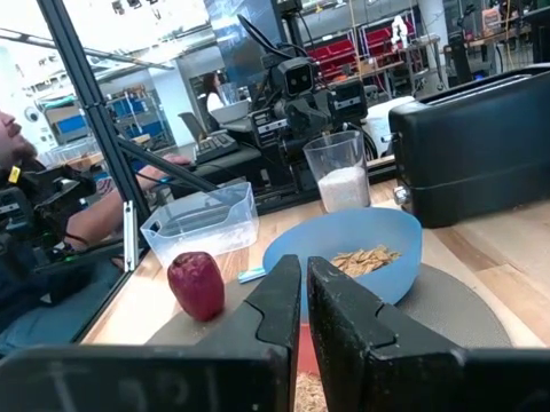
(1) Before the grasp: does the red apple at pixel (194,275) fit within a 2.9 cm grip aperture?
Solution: No
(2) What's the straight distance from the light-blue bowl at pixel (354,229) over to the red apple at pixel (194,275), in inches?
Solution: 8.0 in
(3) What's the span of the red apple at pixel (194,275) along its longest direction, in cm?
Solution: 8.4 cm
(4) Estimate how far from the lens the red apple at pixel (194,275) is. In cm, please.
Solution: 42.9 cm
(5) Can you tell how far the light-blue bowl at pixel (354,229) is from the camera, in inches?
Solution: 18.5 in
